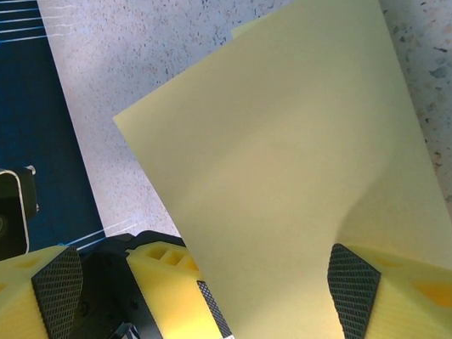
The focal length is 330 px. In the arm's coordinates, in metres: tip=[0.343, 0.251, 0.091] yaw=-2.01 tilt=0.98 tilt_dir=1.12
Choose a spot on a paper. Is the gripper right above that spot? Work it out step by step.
Paper: pixel (280, 149)
Going straight down, the gripper lands at: (244, 241)
Gap right in the picture ≈ -0.001 m
Gap up in the picture ≈ 0.027 m
Picture right, in the arm's axes = (cos(yaw), sin(yaw)) = (cos(-2.01), sin(-2.01)) = (-0.425, -0.905)
Picture up, in the arm's axes = (-sin(yaw), cos(yaw)) = (0.905, -0.425)
Move = gap right · picture right + gap up · picture up = -0.001 · (-0.425, -0.905) + 0.027 · (0.905, -0.425) = (0.025, -0.011) m
Target = tip + move = (0.343, 0.251) + (0.025, -0.011) = (0.368, 0.240) m
Length of the move = √(0.025² + (-0.011)²) = 0.027 m
Lined up (within 0.02 m)? 0.027 ≥ 0.02, so no
